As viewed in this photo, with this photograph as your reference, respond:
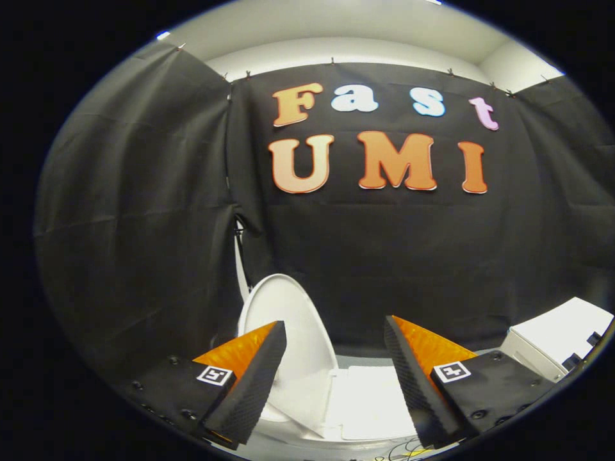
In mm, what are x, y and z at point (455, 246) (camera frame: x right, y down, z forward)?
(836, 105, 950)

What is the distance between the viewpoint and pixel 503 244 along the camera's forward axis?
82.8 centimetres

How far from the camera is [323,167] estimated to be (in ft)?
3.525

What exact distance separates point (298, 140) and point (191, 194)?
678 mm

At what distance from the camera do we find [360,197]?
106.9cm

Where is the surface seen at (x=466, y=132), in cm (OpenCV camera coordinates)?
(90.1, -68.8, 80.2)

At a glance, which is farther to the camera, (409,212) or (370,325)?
(370,325)

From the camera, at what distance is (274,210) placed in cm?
124.8

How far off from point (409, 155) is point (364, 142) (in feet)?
0.837

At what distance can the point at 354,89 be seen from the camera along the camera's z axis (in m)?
0.923

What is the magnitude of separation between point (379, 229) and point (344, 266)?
0.330m

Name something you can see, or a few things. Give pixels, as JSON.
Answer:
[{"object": "toilet lid", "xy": [292, 320]}, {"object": "white toilet", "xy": [369, 403]}]

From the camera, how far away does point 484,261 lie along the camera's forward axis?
2.926 ft

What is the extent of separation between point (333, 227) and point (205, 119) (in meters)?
1.017

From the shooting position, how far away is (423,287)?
1.059 m

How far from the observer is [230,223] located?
1.254 meters

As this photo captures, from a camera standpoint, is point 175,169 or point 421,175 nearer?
point 175,169

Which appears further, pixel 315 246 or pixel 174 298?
pixel 315 246
